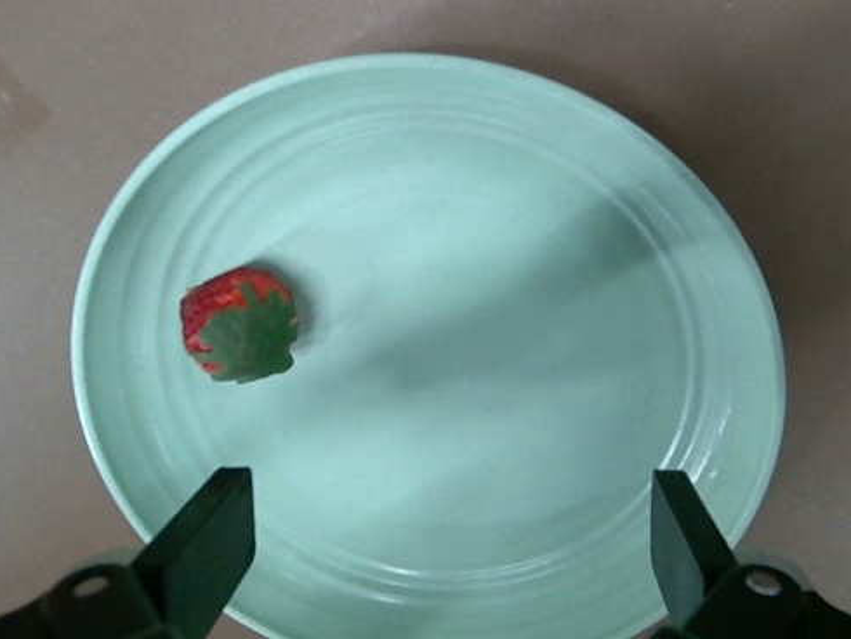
Lining up the fingers on the round pale mint-green plate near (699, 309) means moving them 6.6 cm right and 3.8 cm up.
Along where the gripper points, the separation between its tips and the round pale mint-green plate is 2.5 cm.
